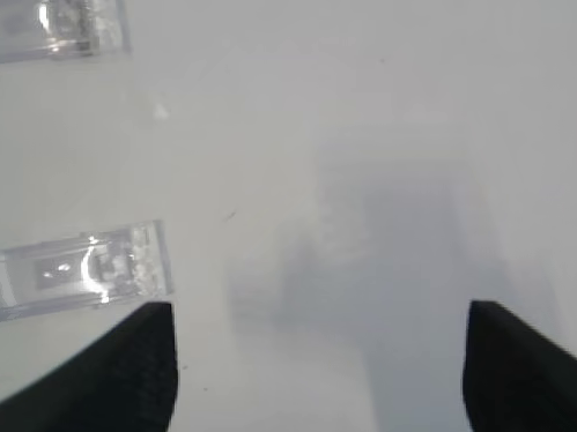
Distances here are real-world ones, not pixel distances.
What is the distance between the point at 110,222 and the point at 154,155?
0.130ft

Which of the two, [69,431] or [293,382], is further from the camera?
[293,382]

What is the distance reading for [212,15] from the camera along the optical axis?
29.4 cm

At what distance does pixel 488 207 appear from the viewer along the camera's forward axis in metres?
0.300

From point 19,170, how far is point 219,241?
0.102m

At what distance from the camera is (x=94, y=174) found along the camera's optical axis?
0.945ft

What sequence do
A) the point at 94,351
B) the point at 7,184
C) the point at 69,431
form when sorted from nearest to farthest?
the point at 69,431 < the point at 94,351 < the point at 7,184

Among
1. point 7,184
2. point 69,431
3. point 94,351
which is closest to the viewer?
point 69,431

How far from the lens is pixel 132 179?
28.9 cm

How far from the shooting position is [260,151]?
29.4 centimetres

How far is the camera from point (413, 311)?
295 millimetres

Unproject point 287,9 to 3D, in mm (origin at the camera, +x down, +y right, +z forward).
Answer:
(-107, 0, 297)

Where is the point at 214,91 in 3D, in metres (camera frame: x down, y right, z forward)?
(-0.064, -0.038, 0.293)

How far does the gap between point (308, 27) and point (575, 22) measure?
0.148 meters

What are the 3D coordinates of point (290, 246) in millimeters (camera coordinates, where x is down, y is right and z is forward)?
(16, 1, 292)

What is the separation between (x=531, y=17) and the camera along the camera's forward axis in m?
0.305

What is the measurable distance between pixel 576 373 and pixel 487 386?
23 millimetres

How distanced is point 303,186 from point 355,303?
67mm

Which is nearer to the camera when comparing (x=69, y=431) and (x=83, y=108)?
(x=69, y=431)

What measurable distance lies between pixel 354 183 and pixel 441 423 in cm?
13.5

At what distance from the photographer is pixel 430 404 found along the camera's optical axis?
293 mm

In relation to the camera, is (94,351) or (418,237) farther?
(418,237)

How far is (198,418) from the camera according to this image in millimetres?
286
